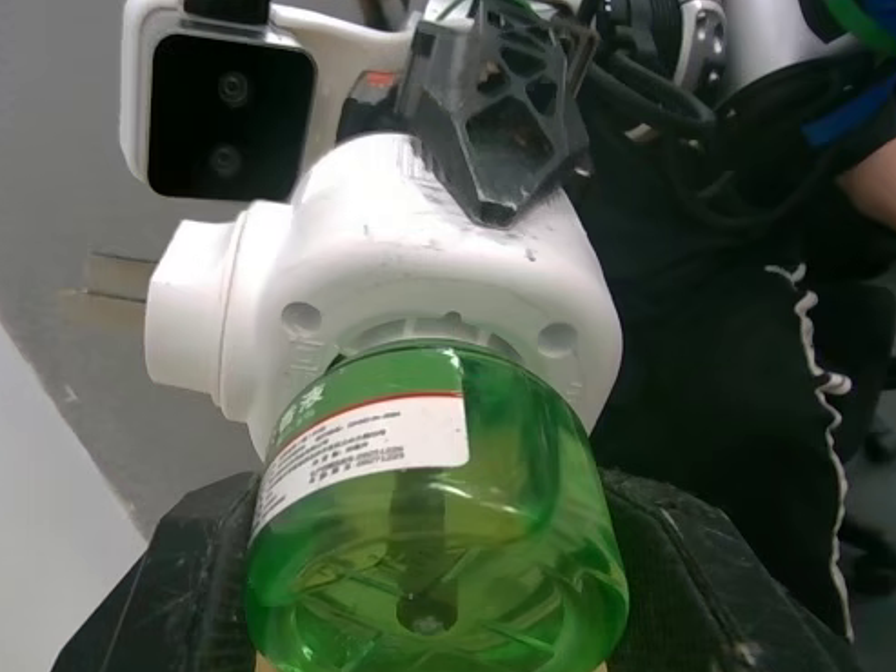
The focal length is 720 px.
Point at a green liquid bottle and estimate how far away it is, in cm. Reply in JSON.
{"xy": [437, 540], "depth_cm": 6.9}
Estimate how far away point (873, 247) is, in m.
0.852
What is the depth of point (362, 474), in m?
0.070
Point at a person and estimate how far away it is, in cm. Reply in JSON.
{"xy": [873, 269], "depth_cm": 88.0}
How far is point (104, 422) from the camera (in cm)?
61.5
